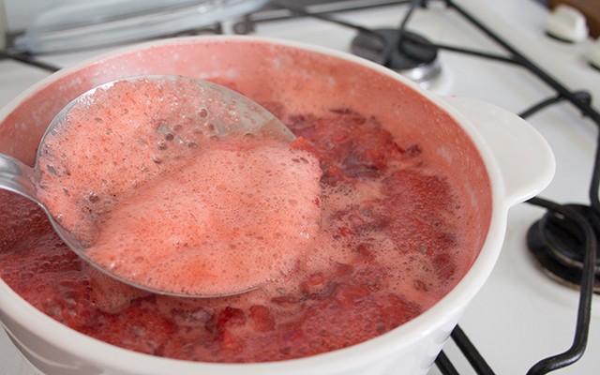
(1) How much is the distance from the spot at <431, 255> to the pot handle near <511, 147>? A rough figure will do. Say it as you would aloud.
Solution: Six centimetres.
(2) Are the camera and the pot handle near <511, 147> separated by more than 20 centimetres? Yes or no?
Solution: Yes.
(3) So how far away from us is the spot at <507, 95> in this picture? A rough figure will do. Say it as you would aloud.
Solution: Fifty-seven centimetres.
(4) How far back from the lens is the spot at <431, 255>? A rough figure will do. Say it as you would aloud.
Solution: Thirty-nine centimetres.
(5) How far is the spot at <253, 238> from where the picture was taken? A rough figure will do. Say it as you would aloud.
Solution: Thirty-nine centimetres.
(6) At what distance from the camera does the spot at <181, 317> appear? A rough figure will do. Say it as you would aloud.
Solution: Thirty-seven centimetres.
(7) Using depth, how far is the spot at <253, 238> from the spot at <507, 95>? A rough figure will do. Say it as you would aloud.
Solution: Twenty-four centimetres.
